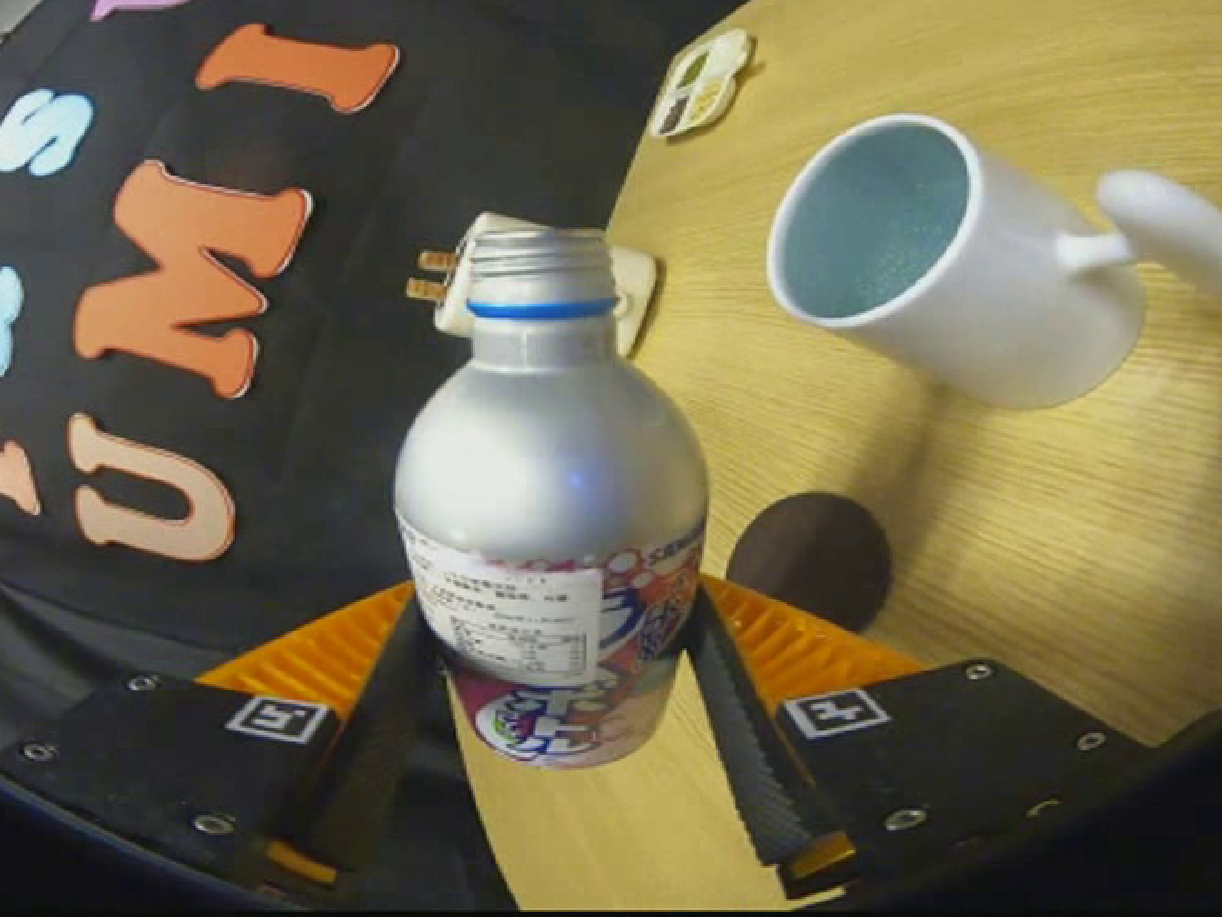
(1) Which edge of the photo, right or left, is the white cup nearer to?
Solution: right
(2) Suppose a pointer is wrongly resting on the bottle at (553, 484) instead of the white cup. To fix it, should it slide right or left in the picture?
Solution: right
